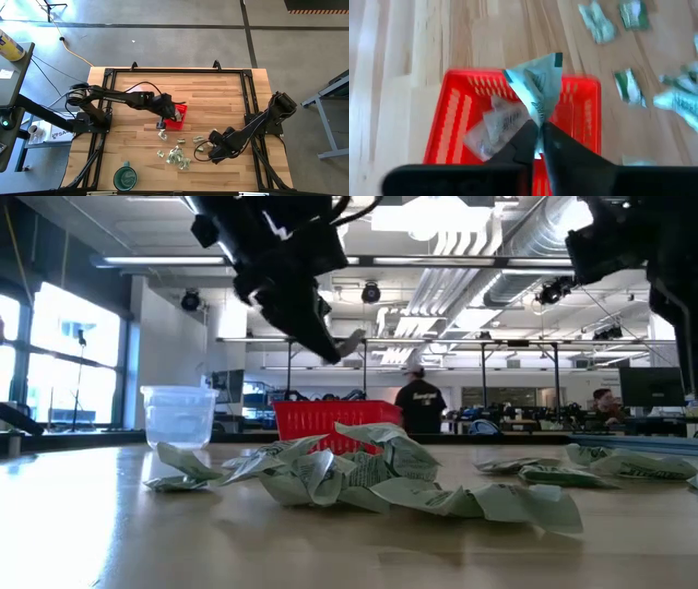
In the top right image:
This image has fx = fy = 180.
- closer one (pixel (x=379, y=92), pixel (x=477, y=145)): Pixel (x=477, y=145).
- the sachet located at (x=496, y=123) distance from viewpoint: 19.5 centimeters.
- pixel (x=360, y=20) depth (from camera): 28.3 centimeters.
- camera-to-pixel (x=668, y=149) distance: 19.1 centimeters.
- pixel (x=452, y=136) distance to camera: 18.6 centimeters.
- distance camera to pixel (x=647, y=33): 23.3 centimeters.
